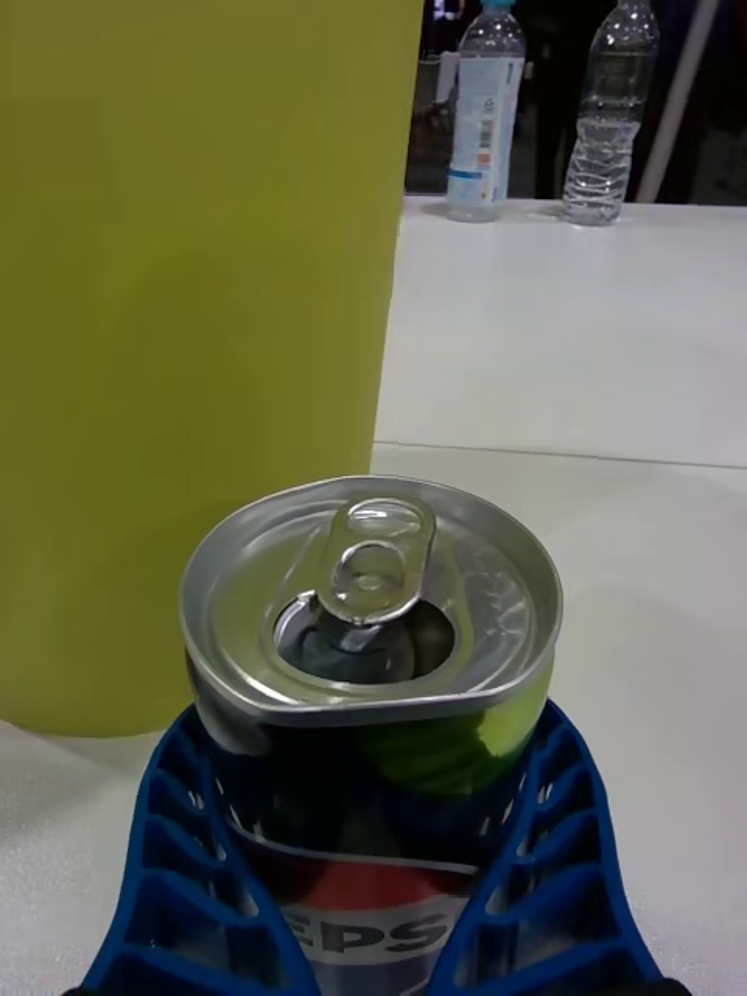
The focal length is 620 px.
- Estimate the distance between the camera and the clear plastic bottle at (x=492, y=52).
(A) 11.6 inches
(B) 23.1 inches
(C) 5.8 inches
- (B)
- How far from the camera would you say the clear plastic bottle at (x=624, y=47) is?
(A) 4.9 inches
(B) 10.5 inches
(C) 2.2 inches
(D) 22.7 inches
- (D)
